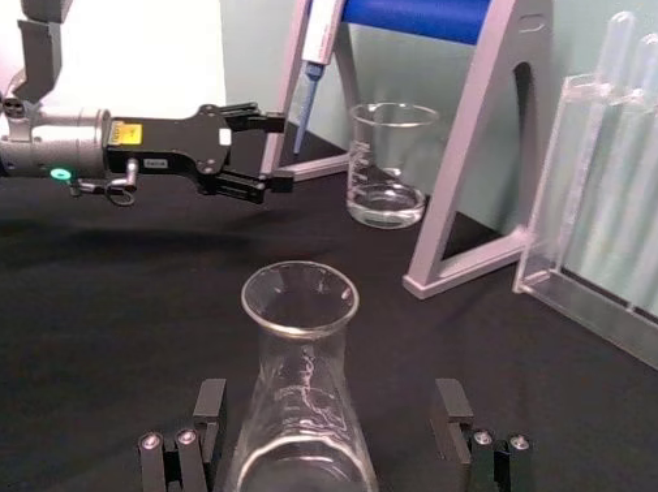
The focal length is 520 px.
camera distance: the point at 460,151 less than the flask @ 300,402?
No.
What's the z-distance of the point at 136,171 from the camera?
The estimated depth of the point at 136,171 from the camera is 0.393 m.
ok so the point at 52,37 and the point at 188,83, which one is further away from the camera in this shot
Seen from the camera, of the point at 52,37 and the point at 188,83 the further one is the point at 188,83.
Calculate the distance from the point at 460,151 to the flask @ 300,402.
The segment joining the point at 460,151 and the flask @ 300,402 has a length of 0.272 m.
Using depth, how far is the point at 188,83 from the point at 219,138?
The real-world distance between the point at 188,83 and the point at 219,138 is approximately 0.715 m.
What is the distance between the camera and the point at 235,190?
The distance from the camera to the point at 235,190 is 0.405 m.
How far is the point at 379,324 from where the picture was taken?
The scene depth at the point at 379,324 is 0.415 m.
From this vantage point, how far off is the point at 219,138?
From the lens, the point at 219,138 is about 0.412 m away.
